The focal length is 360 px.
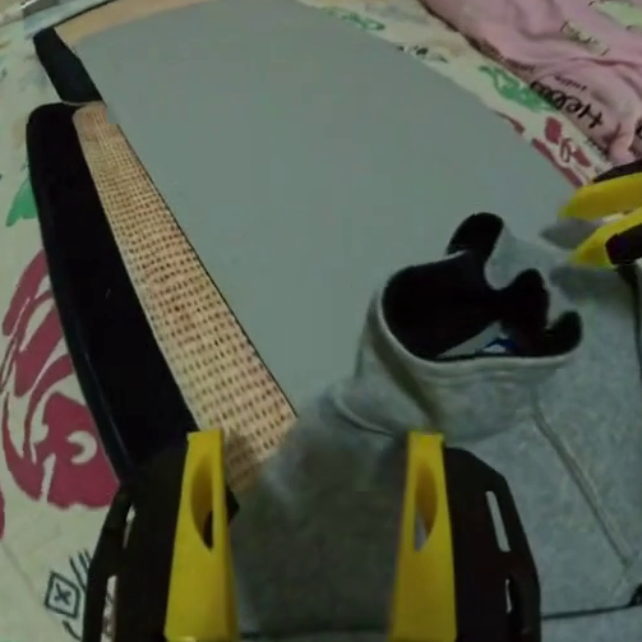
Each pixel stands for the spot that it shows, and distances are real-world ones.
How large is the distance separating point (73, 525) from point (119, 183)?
353 millimetres

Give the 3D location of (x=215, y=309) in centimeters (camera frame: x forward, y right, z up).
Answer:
(30.4, -9.0, 1.2)

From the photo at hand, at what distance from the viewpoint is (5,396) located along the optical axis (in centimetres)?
23.8

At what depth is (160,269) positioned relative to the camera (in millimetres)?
314

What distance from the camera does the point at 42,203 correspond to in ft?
1.11

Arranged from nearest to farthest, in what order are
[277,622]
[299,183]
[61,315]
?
1. [277,622]
2. [61,315]
3. [299,183]

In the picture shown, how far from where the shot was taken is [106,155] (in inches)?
15.49

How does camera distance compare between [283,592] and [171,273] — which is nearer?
[283,592]

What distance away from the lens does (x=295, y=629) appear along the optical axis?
183 mm

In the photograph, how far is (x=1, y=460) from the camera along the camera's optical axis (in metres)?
0.21

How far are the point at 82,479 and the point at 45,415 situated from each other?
0.211 ft

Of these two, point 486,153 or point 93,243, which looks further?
point 486,153

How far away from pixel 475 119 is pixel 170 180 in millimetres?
483

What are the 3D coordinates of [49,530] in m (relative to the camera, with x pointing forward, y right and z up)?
(0.192, -0.210, -0.142)

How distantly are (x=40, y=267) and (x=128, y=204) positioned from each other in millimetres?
110

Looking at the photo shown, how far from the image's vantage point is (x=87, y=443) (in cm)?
22.3

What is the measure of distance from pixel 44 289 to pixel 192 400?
18.9cm

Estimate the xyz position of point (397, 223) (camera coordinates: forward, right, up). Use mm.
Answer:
(376, 79, 104)

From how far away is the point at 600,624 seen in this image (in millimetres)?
195

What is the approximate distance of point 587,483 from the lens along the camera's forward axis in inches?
10.39

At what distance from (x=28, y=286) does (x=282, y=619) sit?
369 millimetres

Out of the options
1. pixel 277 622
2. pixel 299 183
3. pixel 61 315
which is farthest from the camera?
pixel 299 183

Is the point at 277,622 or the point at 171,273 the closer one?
the point at 277,622
